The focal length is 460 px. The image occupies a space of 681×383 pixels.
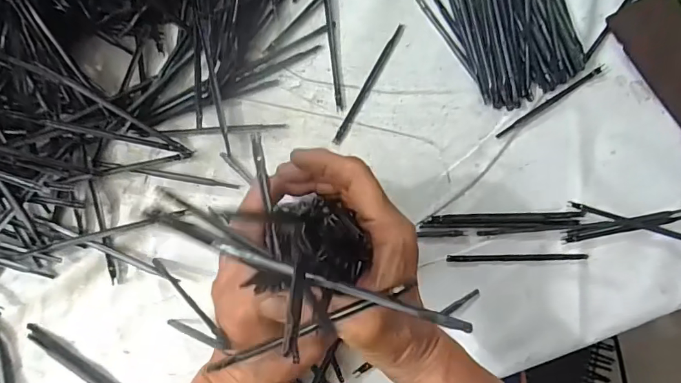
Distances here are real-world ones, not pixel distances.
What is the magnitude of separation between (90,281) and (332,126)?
0.249m

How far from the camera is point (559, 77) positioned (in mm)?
442

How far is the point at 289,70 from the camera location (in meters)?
0.433

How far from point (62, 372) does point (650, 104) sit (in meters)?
0.597

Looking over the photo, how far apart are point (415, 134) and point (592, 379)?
0.746 metres

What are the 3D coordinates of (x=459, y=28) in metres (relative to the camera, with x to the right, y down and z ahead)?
(0.117, -0.160, 0.452)

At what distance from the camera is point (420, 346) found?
26.6 cm

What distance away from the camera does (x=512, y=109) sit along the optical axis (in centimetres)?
44.7

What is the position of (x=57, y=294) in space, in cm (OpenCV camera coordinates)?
(-23.7, 8.6, 38.3)

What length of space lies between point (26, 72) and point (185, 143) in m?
0.132

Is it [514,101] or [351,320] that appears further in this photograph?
[514,101]

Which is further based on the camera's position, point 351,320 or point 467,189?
point 467,189

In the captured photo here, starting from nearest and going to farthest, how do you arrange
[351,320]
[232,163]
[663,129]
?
[351,320]
[232,163]
[663,129]

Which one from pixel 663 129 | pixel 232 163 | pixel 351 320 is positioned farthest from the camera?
pixel 663 129

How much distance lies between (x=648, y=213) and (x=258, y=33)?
41.4cm

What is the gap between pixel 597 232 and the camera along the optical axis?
17.42 inches

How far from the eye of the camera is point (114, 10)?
1.310ft

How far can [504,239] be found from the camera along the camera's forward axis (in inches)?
17.17

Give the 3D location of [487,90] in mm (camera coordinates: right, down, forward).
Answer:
(142, -97, 446)

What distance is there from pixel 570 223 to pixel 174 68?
0.396 metres

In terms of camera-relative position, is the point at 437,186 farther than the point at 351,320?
Yes

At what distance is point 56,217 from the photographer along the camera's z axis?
39.1cm

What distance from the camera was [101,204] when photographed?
0.394 m
